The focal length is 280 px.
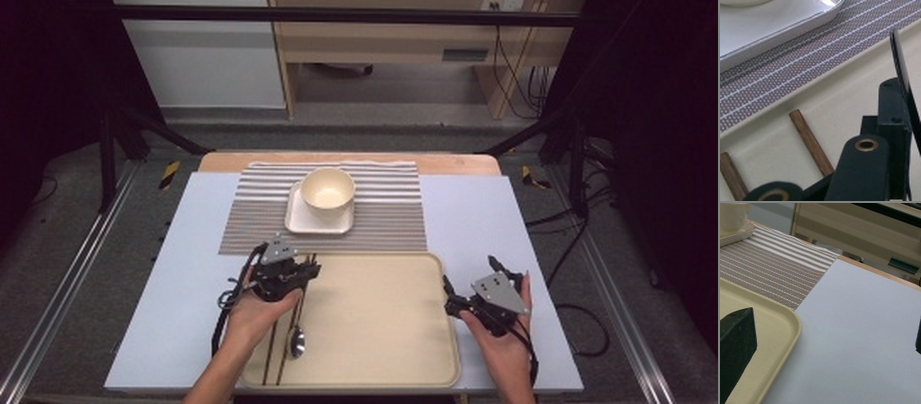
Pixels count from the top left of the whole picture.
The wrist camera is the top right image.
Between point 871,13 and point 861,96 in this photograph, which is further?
point 871,13

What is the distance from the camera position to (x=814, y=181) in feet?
0.511

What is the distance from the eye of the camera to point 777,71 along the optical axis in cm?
20.3

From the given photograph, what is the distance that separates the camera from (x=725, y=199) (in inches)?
6.20

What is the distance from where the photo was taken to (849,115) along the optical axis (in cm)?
17.6

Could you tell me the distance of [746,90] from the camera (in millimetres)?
196

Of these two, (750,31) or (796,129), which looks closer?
(796,129)

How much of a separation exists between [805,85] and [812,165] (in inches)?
1.87

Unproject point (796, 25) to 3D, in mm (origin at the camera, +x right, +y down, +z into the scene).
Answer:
(-16, -53, 201)

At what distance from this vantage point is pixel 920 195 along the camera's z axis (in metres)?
0.145

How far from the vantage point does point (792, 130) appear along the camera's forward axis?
17.4 cm

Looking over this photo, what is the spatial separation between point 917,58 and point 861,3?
7.7 centimetres

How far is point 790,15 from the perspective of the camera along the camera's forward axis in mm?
229

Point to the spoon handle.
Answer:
(901, 62)

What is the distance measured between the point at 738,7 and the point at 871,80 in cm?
12.3

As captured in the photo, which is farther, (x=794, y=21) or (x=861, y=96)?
(x=794, y=21)

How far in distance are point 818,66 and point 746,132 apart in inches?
2.59

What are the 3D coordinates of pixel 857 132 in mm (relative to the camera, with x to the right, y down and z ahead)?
(22, 19, 169)
